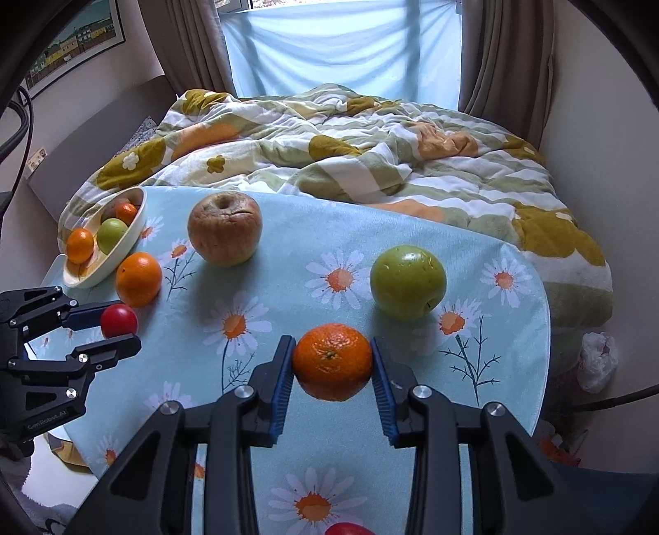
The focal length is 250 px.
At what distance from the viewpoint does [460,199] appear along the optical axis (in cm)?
48.9

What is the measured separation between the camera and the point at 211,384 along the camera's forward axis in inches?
6.80

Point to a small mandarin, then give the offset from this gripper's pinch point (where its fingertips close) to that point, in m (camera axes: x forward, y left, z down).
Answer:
(332, 361), offset (-0.029, 0.000, -0.004)

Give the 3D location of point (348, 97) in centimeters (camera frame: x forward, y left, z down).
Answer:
(89.2, -8.1, -80.4)

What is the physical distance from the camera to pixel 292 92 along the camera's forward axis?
3.897ft

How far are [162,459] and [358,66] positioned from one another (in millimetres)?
1536

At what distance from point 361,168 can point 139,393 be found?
0.53 meters

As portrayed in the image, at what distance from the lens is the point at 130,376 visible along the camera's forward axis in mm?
176

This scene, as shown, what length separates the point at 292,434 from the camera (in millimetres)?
150

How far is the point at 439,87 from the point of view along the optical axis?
958mm

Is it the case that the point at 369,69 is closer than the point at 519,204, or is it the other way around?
the point at 519,204

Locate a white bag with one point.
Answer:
(597,362)

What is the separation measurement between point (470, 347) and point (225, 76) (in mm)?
1668

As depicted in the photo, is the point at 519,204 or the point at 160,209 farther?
the point at 519,204

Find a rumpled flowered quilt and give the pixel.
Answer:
(371,144)

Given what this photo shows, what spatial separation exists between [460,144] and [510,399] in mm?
758

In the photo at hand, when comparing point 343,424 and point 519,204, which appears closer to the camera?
point 343,424

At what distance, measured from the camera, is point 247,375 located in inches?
6.92

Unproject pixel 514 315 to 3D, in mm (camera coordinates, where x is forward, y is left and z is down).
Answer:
(172, -157, 29)

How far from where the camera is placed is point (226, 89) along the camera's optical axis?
1.08 metres
